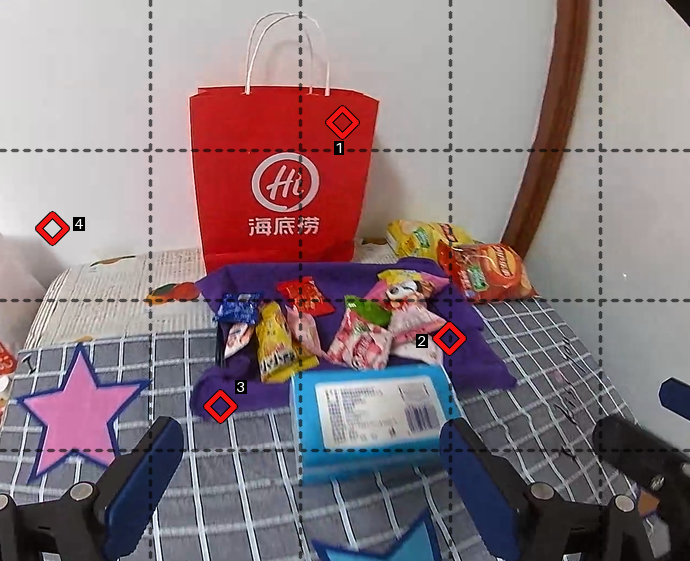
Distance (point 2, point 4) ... 660 millimeters
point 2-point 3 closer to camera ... Point 3
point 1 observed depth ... 379 millimeters
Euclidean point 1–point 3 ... 350 millimeters
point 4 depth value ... 404 millimeters
